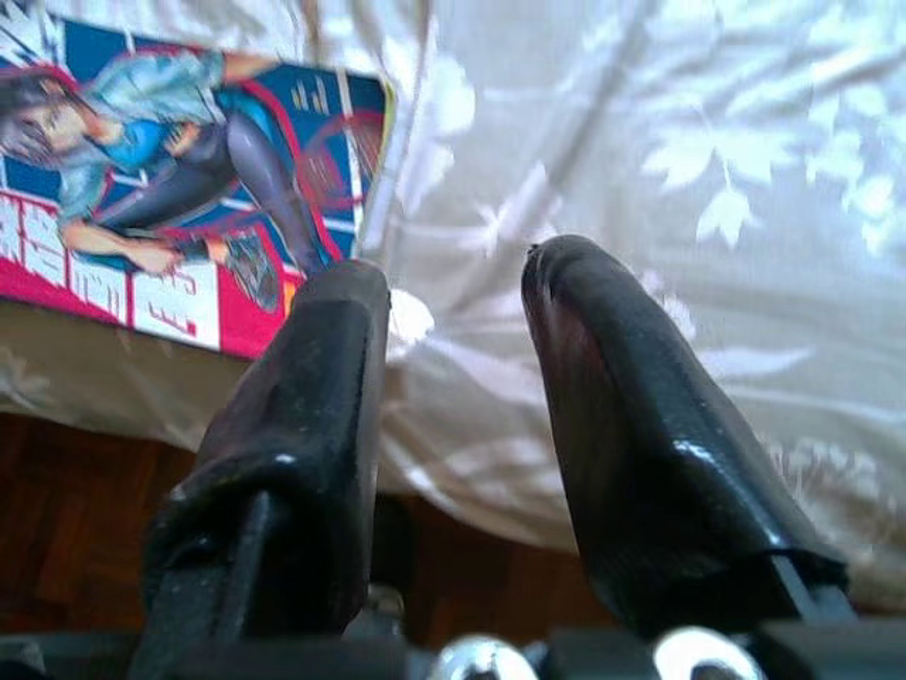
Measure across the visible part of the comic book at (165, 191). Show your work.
Real span ≈ 14.2 cm
Opposite edges: (135, 329), (197, 47)
Span in the image = √((197 - 135)² + (329 - 47)²) = 289 px
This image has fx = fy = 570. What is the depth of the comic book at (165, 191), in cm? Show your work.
Depth = focal length · real span / span in the image = 570 · 14.2 / 289 = 28.0 cm
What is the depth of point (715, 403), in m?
0.063
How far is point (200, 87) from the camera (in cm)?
27.8
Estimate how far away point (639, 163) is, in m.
0.280
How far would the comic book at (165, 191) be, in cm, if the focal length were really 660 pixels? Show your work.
Depth = focal length · real span / span in the image = 660 · 14.2 / 289 = 32.4 cm
